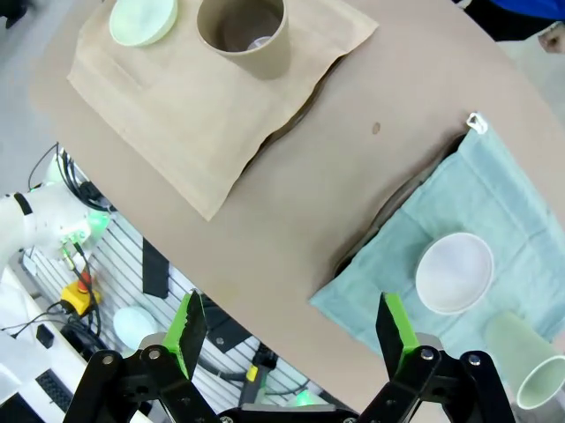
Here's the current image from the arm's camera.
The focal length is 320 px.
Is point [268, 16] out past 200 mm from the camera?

yes

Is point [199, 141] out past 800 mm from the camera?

no

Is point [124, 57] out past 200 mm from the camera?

yes

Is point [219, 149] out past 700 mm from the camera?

no

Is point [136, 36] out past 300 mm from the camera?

yes

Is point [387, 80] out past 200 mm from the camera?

yes

